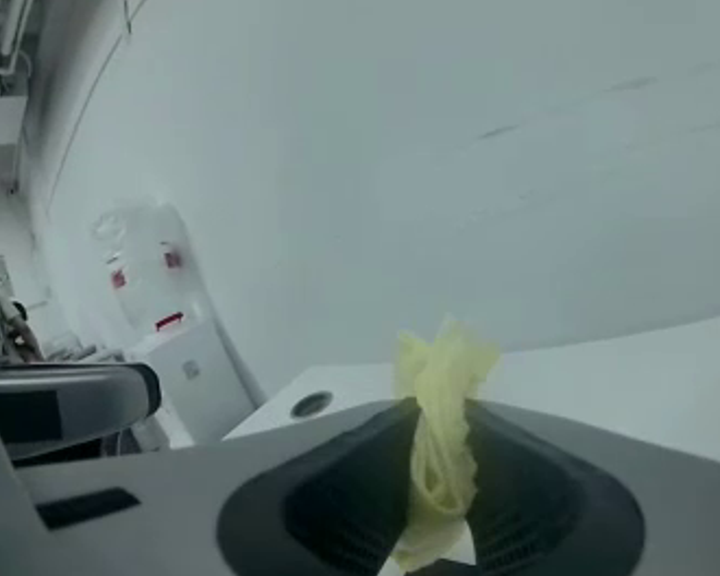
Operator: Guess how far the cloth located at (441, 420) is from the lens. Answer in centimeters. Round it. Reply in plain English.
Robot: The cloth located at (441, 420) is at a depth of 10 cm.
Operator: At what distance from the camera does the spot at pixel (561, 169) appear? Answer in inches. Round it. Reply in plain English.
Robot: The range from the camera to the spot at pixel (561, 169) is 19 in.
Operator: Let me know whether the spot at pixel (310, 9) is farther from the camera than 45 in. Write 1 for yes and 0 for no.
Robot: 0
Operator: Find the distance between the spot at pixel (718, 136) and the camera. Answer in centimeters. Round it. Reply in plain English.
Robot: In this image, the depth of the spot at pixel (718, 136) is roughly 29 cm.
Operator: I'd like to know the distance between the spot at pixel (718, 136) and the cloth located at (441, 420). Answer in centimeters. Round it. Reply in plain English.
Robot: The vector from the spot at pixel (718, 136) to the cloth located at (441, 420) has a length of 64 cm.
